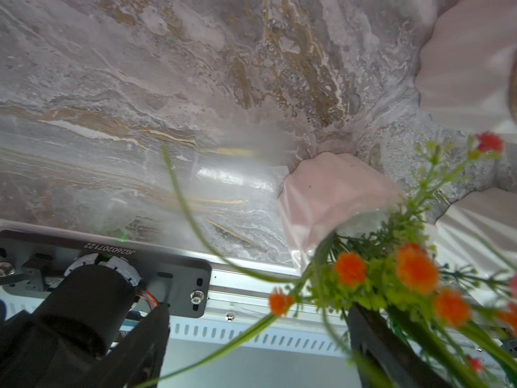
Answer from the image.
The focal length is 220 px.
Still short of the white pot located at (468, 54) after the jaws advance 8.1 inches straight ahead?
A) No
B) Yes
A) No
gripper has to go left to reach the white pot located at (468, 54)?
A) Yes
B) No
B) No
